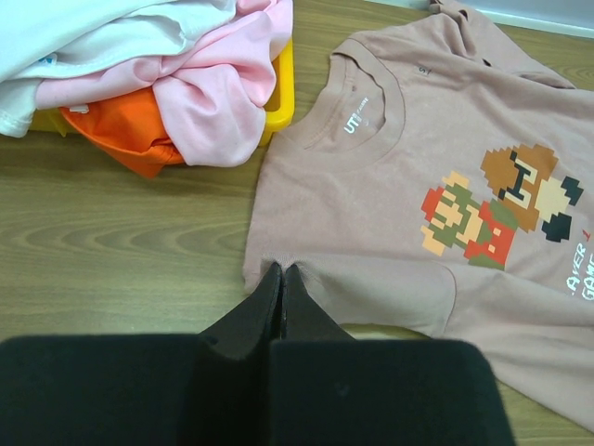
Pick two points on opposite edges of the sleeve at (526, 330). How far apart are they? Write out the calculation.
Physical size ≈ 9.8 cm
Edges: (508, 384), (542, 285)
Size in the image = √((542 - 508)² + (384 - 285)²) = 105 px
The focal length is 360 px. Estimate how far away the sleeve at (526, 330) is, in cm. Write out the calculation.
Distance from the camera = focal length · physical size / size in the image = 360 · 9.8 / 105 = 33.6 cm
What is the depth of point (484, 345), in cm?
32.2
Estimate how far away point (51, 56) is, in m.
0.235
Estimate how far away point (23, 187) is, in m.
0.293
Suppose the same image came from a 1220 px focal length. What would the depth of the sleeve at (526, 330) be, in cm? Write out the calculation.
Distance from the camera = focal length · physical size / size in the image = 1220 · 9.8 / 105 = 113.9 cm
